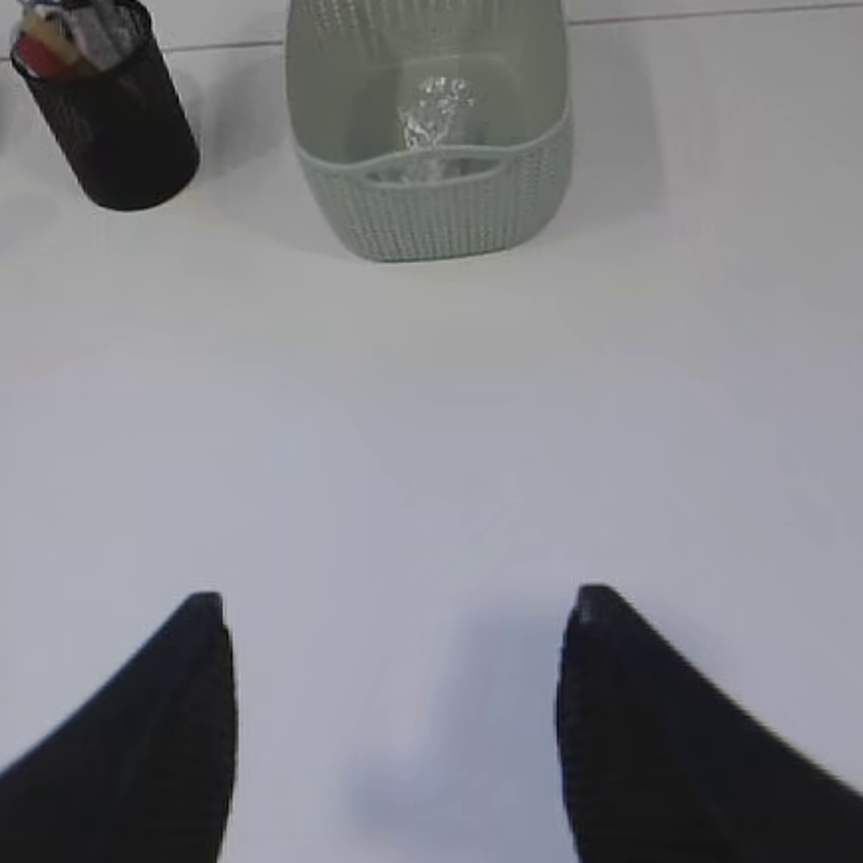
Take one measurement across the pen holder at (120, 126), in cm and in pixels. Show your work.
Real size ≈ 7.8 cm
Edges: (57, 143), (172, 79)
Size in pixels = √((172 − 57)² + (143 − 79)²) = 132 px
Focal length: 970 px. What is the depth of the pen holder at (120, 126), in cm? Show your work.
Depth = focal length × real size / size in pixels = 970 × 7.8 / 132 = 57.3 cm
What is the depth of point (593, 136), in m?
0.607
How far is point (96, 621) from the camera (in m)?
0.476
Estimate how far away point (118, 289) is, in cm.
59.0
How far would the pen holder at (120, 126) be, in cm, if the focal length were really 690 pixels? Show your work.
Depth = focal length × real size / size in pixels = 690 × 7.8 / 132 = 40.8 cm
